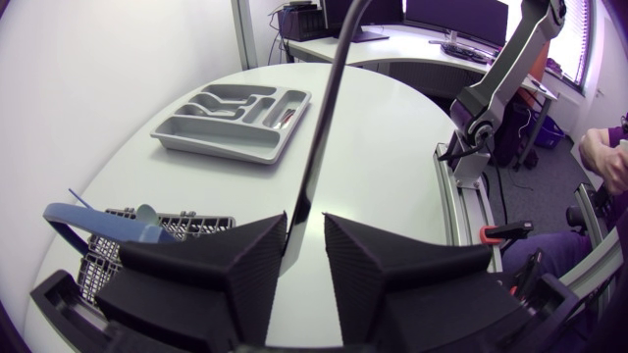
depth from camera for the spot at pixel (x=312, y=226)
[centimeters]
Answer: Depth: 32.8 centimeters.
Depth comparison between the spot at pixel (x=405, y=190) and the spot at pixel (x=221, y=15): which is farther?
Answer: The spot at pixel (x=221, y=15) sits farther back.
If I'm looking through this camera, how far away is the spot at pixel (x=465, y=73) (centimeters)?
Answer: Estimated at 169.9 centimeters.
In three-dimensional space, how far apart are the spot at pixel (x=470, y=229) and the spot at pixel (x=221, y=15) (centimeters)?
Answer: About 128.7 centimeters.
